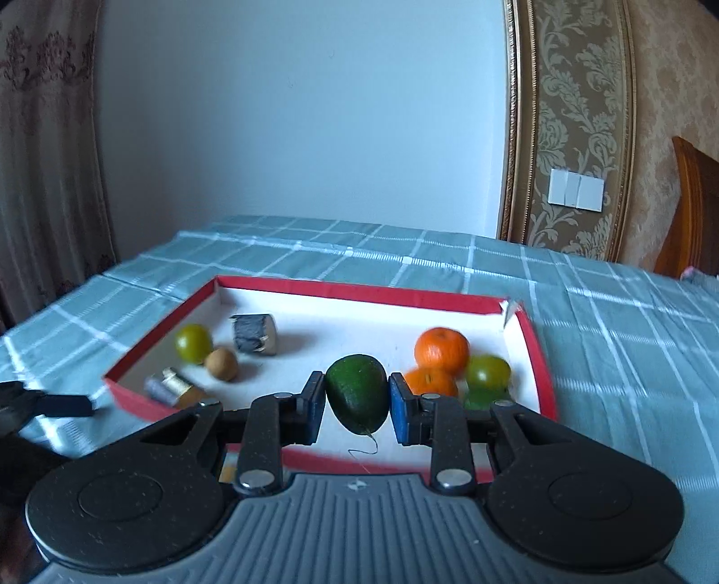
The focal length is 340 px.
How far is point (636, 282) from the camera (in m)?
0.413
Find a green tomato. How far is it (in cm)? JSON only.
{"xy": [488, 372], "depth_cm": 21.9}
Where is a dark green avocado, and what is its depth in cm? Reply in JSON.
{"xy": [357, 398], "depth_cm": 12.3}
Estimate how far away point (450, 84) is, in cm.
66.4
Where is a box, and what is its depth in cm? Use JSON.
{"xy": [544, 369], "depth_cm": 21.2}
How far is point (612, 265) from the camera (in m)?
0.479
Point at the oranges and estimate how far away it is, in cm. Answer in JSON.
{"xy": [441, 351], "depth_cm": 23.9}
